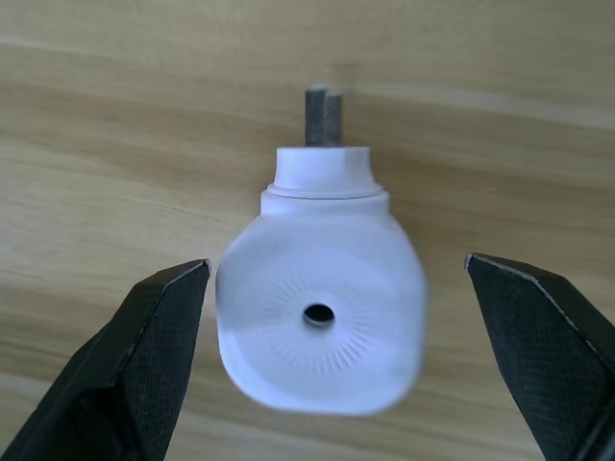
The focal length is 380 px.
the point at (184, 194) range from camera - 12.8 cm.
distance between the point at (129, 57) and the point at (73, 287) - 8.8 cm.
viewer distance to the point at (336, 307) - 8.8 cm.
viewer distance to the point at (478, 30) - 10.6 cm.
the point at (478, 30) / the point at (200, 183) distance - 9.7 cm.
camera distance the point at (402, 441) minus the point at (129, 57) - 3.0 cm.
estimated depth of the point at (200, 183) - 12.7 cm.
